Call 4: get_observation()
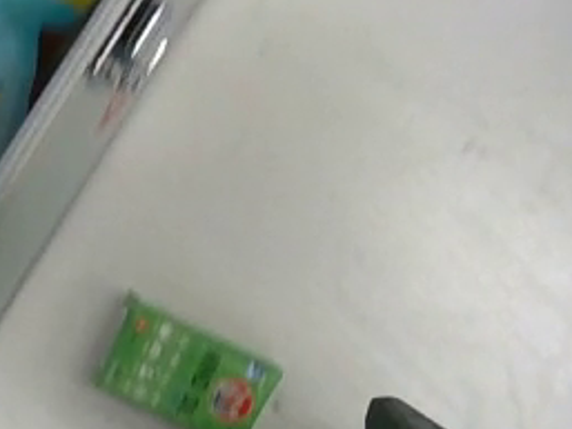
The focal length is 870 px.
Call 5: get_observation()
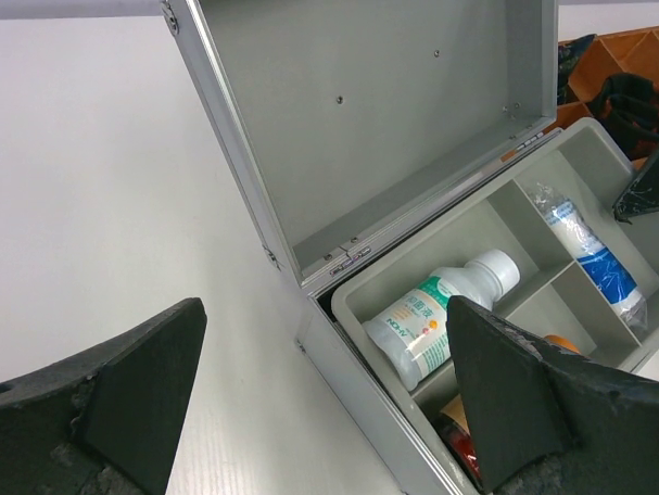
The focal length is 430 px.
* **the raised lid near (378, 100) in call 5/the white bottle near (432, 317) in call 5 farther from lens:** the raised lid
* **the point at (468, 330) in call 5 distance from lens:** 125 millimeters
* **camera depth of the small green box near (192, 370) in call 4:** 292 millimeters
